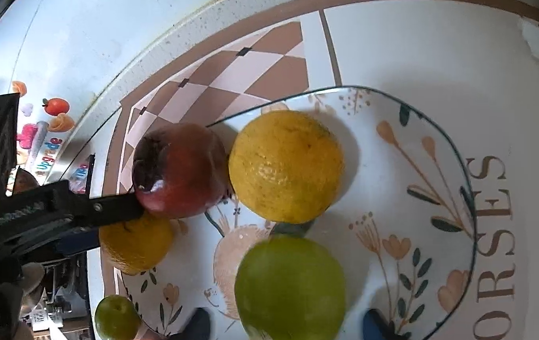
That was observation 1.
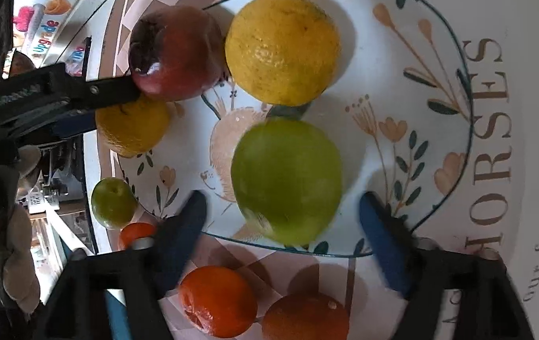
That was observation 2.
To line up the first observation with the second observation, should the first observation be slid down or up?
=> up
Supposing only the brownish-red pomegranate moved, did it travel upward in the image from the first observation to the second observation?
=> yes
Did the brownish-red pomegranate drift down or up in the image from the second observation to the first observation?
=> down
